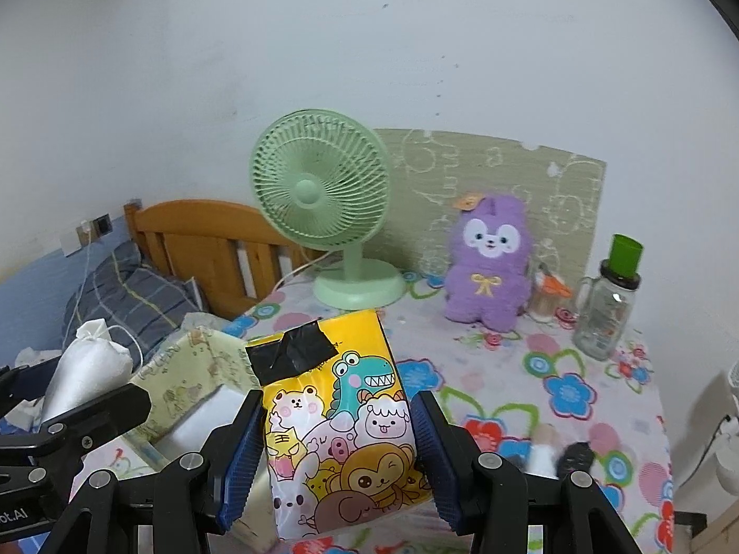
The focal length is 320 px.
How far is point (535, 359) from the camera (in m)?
0.402
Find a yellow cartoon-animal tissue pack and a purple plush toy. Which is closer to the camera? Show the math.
Yellow cartoon-animal tissue pack: at (337, 431), depth: about 9.8 cm
Purple plush toy: at (487, 286), depth: about 44.6 cm
Compare the depths: 9.8 < 44.6
Closer: yellow cartoon-animal tissue pack
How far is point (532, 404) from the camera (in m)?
0.339
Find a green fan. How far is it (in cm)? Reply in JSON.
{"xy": [320, 168], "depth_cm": 38.4}
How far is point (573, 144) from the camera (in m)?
0.361
